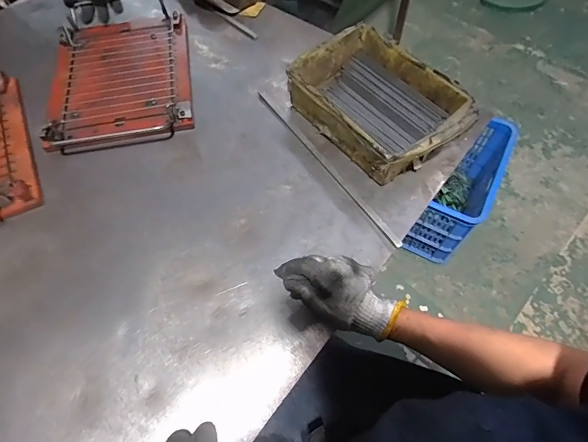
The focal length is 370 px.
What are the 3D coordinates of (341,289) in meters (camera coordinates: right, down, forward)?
(0.055, 0.079, 0.432)

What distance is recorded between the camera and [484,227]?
127.3 centimetres

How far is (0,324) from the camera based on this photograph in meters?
0.477

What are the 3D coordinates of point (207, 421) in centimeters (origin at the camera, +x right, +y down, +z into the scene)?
(-9.9, 22.8, 42.4)

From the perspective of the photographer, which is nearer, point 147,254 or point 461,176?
point 147,254

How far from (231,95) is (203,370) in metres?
0.460

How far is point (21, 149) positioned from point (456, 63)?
5.977 ft

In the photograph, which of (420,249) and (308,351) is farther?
(420,249)

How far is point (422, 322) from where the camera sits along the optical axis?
0.429 meters

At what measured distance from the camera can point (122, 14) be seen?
0.758 meters

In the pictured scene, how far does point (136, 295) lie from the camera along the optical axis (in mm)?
491

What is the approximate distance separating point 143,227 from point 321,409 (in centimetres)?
35.5

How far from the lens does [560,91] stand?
154.0cm

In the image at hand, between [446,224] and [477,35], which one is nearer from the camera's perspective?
[446,224]

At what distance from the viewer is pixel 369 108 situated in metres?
0.622

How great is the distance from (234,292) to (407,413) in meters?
0.258

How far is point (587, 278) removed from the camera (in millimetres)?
1199

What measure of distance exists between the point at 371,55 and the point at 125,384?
0.622 metres

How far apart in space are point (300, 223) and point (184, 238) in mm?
166

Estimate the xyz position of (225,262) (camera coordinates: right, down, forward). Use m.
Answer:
(-0.095, 0.057, 0.511)

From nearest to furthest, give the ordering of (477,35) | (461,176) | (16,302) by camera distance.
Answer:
(16,302) → (461,176) → (477,35)

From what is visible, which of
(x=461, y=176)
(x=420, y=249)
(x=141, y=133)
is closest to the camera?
(x=141, y=133)

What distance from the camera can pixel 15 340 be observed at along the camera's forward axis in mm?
467
